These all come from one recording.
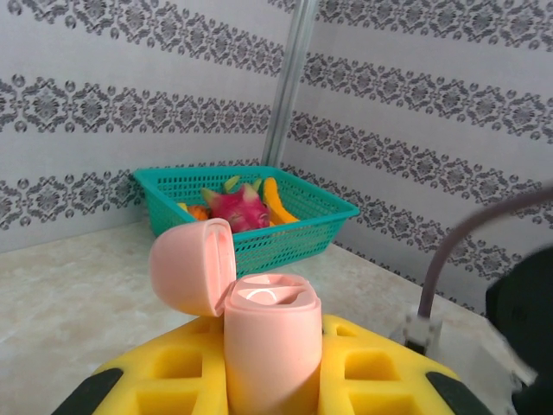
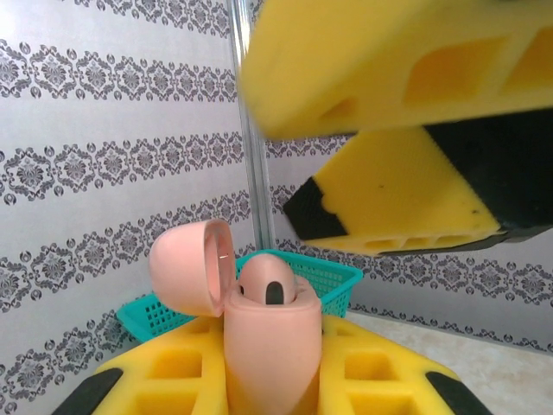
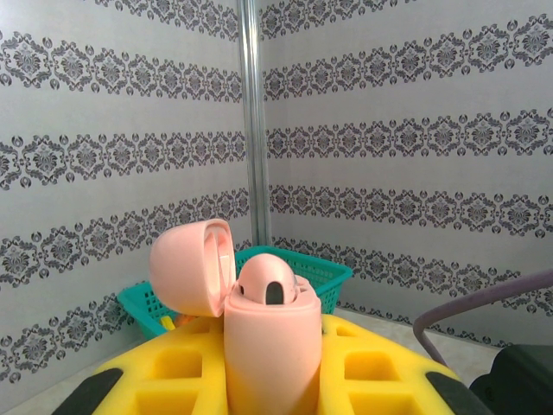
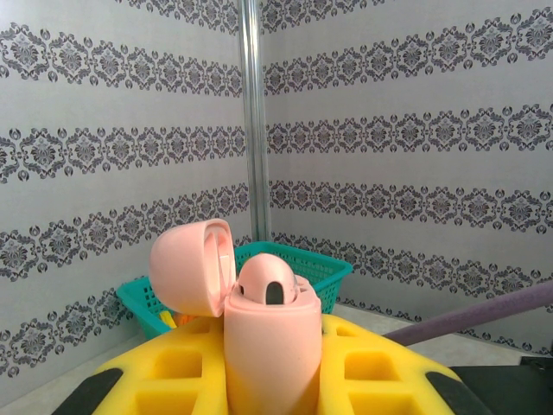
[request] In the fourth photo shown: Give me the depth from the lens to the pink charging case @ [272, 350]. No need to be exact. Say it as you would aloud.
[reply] Two inches
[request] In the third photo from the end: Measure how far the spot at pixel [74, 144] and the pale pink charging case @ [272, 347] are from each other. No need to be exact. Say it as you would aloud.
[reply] Twenty-one inches
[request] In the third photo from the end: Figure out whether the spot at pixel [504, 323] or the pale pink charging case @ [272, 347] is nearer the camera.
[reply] The pale pink charging case @ [272, 347]
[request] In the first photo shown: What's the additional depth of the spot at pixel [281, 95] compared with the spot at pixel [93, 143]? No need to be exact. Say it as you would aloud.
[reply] Twelve inches
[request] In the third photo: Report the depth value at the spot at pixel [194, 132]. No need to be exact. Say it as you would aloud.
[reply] Twenty-eight inches
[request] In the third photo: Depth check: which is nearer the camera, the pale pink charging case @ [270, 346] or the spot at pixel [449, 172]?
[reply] The pale pink charging case @ [270, 346]
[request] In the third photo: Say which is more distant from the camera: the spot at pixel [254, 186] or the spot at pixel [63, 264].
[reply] The spot at pixel [254, 186]
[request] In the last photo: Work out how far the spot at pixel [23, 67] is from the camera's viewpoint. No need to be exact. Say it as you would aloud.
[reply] Eighteen inches
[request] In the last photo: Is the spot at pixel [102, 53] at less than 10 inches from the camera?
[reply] Nope
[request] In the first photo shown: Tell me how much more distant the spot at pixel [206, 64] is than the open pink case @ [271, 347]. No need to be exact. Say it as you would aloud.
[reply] Twenty-two inches
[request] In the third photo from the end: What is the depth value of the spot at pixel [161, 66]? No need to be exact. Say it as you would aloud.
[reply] Twenty-four inches
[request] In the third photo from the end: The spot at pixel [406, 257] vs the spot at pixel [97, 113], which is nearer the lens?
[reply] The spot at pixel [97, 113]
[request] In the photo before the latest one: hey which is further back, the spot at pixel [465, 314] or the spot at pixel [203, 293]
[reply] The spot at pixel [465, 314]
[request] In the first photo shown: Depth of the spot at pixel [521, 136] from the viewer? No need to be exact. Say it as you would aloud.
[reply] Twenty-three inches
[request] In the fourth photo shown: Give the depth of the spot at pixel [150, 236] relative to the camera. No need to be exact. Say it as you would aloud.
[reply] Twenty-five inches
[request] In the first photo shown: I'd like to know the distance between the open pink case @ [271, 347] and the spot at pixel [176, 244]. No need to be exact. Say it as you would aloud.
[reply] One inch
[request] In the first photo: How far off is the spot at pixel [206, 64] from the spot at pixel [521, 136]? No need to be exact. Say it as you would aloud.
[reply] Twenty-two inches
